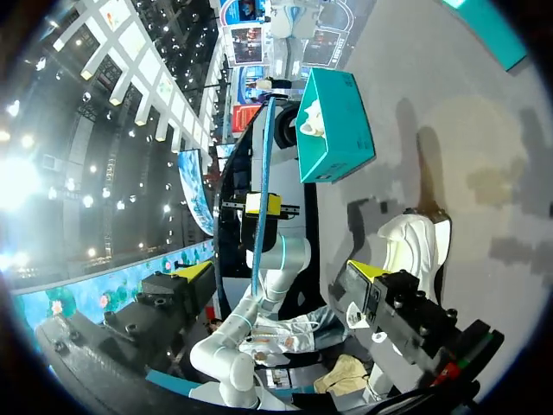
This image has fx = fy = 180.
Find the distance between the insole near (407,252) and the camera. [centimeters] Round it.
~22 cm
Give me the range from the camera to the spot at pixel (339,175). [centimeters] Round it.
~65 cm
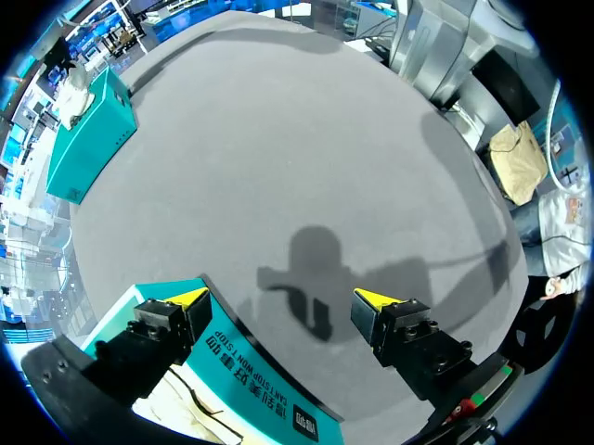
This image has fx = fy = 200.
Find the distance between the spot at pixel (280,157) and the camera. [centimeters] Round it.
~30 cm
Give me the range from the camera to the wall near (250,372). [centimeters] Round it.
~18 cm
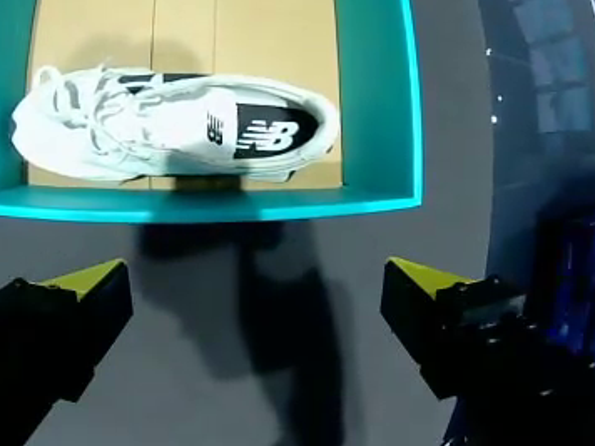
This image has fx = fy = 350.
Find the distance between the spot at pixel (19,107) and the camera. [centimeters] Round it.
~23 cm
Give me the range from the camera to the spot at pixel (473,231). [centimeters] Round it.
~50 cm
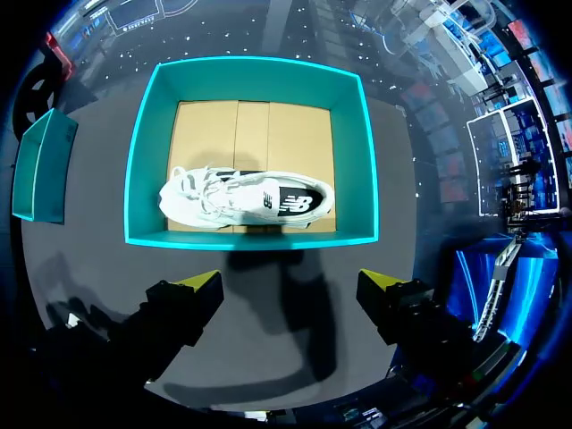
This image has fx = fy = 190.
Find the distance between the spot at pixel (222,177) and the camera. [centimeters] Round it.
~27 cm
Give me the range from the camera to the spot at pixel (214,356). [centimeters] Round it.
~32 cm
